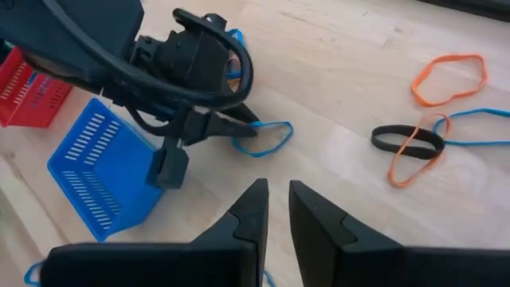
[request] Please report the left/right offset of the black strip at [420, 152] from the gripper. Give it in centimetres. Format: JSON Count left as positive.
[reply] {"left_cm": -13.9}
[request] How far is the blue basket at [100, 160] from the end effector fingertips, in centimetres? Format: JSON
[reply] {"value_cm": 36.2}
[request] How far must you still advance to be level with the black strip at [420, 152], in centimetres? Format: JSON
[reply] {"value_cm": 12.2}
